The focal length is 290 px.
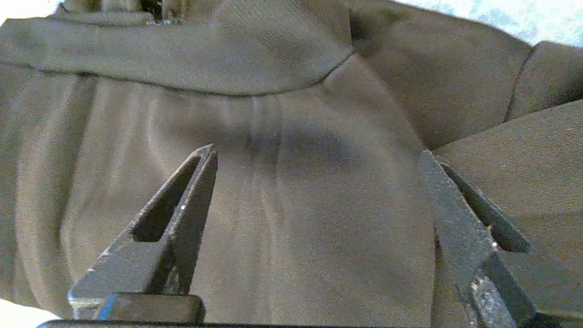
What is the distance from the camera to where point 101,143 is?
0.26 metres

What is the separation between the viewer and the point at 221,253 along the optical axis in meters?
0.20

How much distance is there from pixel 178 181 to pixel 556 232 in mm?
190

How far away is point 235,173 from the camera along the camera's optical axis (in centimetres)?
21.4

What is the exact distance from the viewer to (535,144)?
15.4 cm

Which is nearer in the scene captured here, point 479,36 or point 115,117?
point 479,36

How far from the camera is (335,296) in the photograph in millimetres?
165

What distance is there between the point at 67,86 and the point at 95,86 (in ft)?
0.09

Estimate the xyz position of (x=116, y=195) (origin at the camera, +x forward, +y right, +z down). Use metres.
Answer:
(0.241, -0.146, 0.025)

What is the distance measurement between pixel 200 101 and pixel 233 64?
0.04 meters

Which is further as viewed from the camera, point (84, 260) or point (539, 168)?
point (84, 260)

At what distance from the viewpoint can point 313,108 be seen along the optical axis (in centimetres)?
20.8

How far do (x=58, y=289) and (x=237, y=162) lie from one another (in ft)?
0.60

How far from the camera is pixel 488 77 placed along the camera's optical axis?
0.18 metres

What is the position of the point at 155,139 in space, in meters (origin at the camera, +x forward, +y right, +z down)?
(0.241, -0.113, -0.021)

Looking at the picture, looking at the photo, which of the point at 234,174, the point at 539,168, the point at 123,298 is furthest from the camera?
the point at 234,174

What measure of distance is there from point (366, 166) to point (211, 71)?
151 mm

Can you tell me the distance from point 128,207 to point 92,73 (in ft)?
0.52

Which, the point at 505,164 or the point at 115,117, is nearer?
the point at 505,164

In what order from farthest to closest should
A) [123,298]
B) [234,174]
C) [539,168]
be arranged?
[234,174]
[539,168]
[123,298]

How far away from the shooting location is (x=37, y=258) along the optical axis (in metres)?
0.25

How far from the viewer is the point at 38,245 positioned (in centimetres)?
24.8

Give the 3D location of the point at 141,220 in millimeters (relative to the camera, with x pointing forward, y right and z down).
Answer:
(89, -46, 17)
